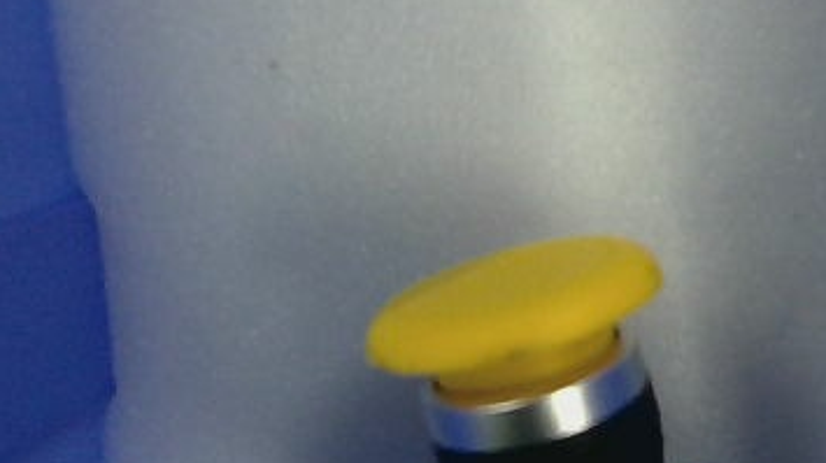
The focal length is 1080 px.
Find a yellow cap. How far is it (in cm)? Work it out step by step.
Location: (517, 322)
Endpoints: (372, 362), (660, 284)
Apparent size = √((660 - 372)² + (362 - 284)²) = 298 px
Actual size ≈ 3.9 cm
Distance from the camera = focal length · actual size / apparent size = 1080 · 3.9 / 298 = 14.1 cm
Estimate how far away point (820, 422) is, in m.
0.165
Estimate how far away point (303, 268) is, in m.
0.167
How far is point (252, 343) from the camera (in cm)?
16.8
